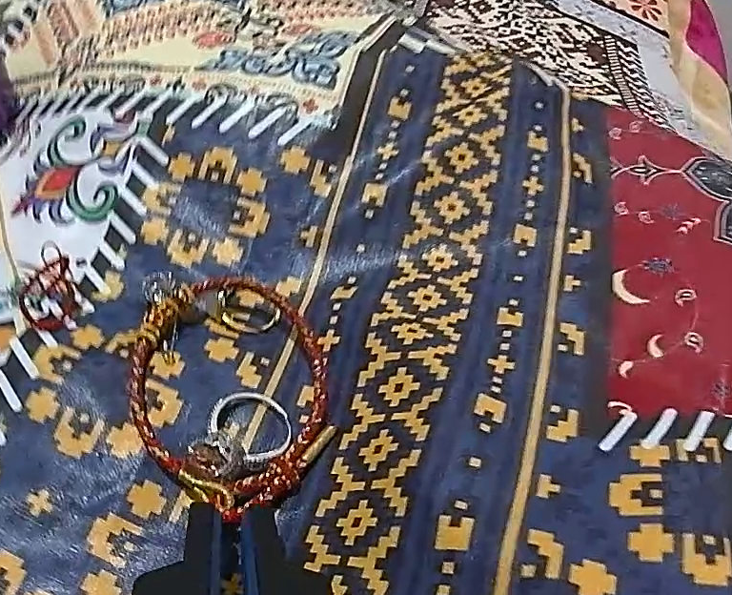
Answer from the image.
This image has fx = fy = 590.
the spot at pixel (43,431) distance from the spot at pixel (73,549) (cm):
3.3
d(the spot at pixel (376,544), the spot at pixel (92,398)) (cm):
8.3
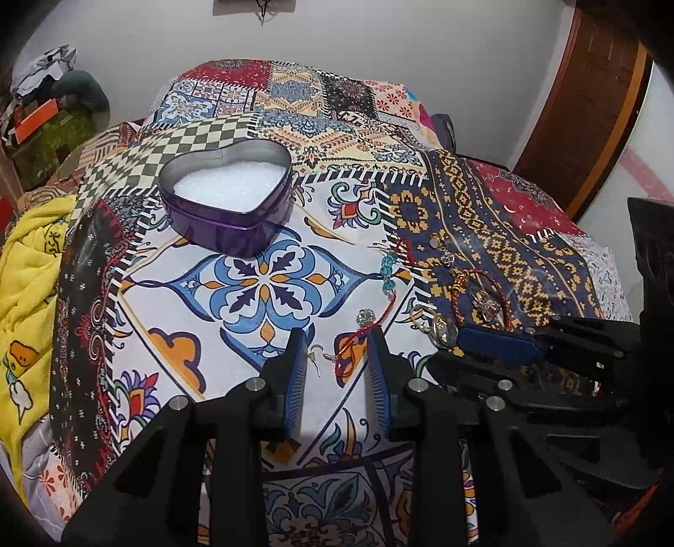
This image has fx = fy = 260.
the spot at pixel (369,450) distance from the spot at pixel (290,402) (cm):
4.9
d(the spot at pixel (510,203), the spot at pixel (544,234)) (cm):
5.9
